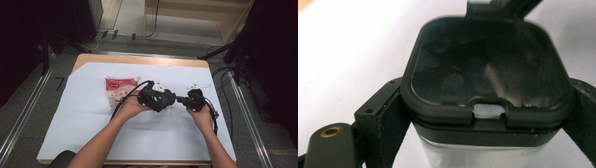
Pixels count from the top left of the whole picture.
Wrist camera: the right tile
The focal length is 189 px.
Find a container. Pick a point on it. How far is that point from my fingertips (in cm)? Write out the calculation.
Where the fingertips would meet: at (481, 95), depth ≈ 11.2 cm
Container: at (485, 110), depth ≈ 7.7 cm
Forward = object depth - fingertip depth = 7.7 - 11.2 = -3.5 cm
Right of the fingertips ≈ -0.2 cm
Down from the fingertips ≈ 0.4 cm
Total distance = sqrt(forward^2 + right^2 + down^2) = sqrt((-3.5)^2 + (-0.2)^2 + 0.4^2) = 3.5 cm
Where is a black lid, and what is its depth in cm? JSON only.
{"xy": [484, 67], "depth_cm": 8.6}
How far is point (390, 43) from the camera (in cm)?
21.7
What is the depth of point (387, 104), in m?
0.08
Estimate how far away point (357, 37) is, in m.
0.22
